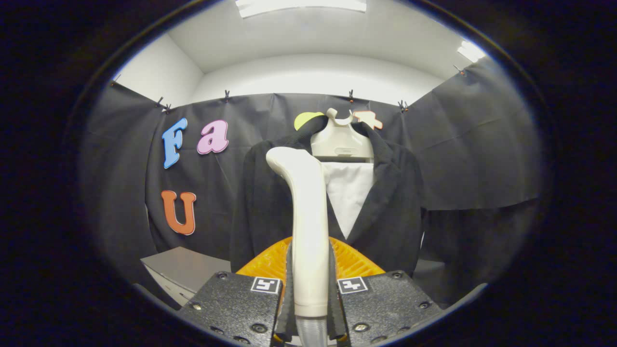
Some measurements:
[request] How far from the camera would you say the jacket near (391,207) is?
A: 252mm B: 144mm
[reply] A
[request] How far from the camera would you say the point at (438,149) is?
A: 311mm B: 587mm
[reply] B
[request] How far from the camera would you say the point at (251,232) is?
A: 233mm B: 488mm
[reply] A
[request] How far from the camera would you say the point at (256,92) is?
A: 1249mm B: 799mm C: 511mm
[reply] B
